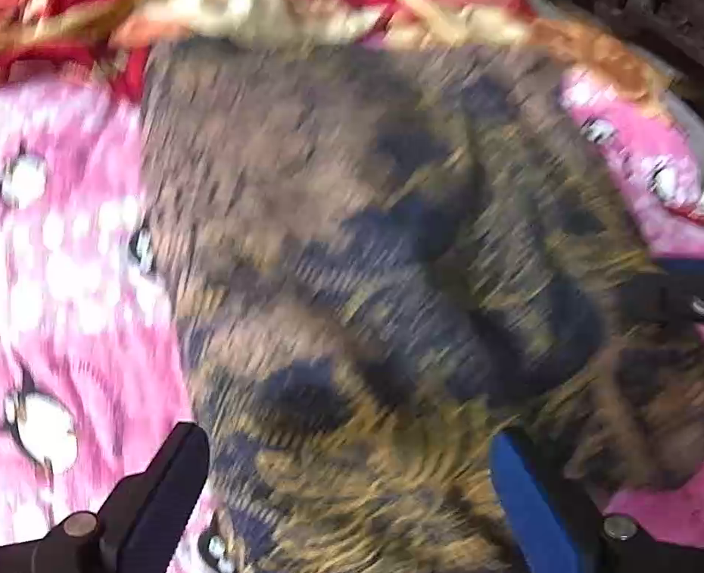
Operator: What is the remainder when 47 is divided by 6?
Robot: The remainder is 5.
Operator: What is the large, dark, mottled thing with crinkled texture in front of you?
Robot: It looks like a piece of crinkled fabric, possibly a garment or scarf.
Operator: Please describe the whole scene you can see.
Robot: A crinkled piece of cloth in dark blue, brown and mustard tones lies spread over a brightly coloured fabric printed with penguins. More patterned cloth runs along the top edge, and two gripper fingers reach in from the bottom. The picture is somewhat blurry.
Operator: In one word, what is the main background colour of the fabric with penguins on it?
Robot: Pink
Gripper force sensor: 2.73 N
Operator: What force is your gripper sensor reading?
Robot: 2.73 N
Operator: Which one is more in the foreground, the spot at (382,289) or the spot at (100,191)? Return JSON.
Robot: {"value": "spot at (382,289)"}
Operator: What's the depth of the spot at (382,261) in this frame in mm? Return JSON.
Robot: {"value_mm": 157}
